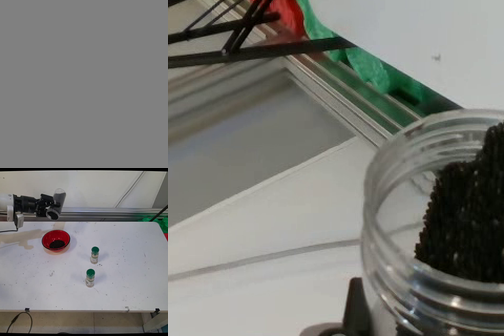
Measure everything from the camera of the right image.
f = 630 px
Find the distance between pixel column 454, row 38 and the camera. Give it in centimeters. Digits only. 53.3
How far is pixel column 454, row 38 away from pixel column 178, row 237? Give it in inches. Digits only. 19.3
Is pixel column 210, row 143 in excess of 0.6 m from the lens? Yes.
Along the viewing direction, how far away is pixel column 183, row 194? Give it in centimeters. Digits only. 93.7
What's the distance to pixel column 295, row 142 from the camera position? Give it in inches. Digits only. 39.0
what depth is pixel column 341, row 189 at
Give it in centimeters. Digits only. 86.7
